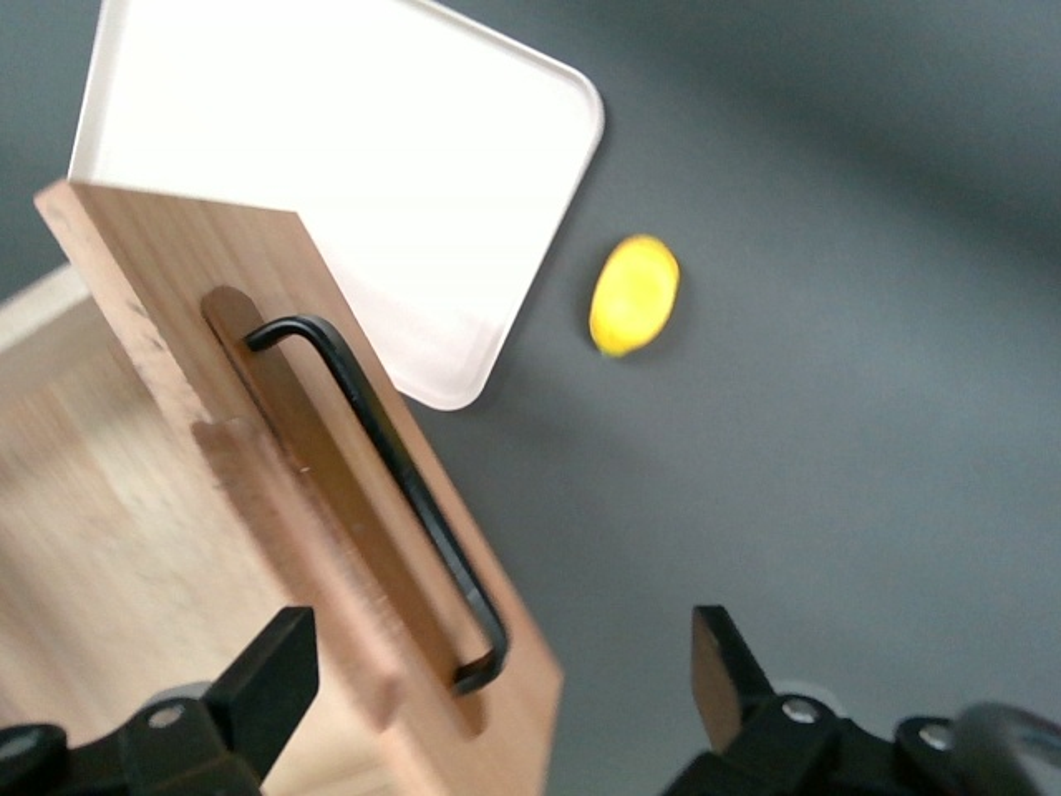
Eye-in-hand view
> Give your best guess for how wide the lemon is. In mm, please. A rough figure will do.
53 millimetres
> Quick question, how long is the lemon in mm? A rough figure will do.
85 millimetres
